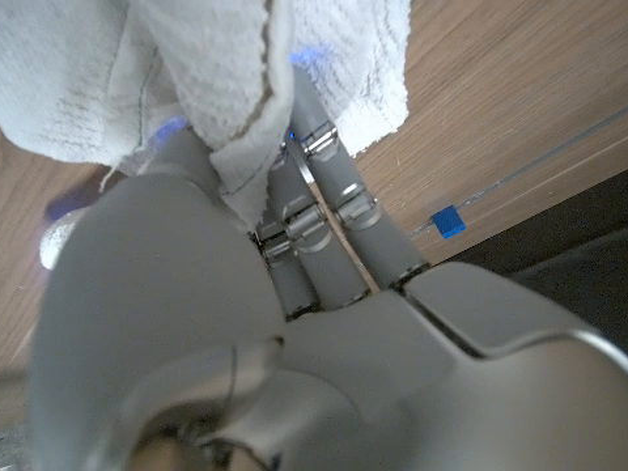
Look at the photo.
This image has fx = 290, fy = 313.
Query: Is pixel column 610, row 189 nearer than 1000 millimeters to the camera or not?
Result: Yes.
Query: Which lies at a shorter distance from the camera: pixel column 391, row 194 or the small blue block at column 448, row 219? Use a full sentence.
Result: Measured from the camera, the closer of pixel column 391, row 194 and the small blue block at column 448, row 219 is pixel column 391, row 194.
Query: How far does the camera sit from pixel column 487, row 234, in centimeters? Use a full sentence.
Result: The range from the camera to pixel column 487, row 234 is 57.3 centimeters.
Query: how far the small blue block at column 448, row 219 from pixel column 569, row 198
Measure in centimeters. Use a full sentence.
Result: The vector from the small blue block at column 448, row 219 to pixel column 569, row 198 has a length of 31.6 centimeters.
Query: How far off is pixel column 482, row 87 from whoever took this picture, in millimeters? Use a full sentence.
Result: Looking through the camera, pixel column 482, row 87 is about 212 millimeters away.
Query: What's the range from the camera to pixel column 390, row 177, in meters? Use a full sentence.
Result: Measured from the camera, pixel column 390, row 177 is 0.265 meters away.
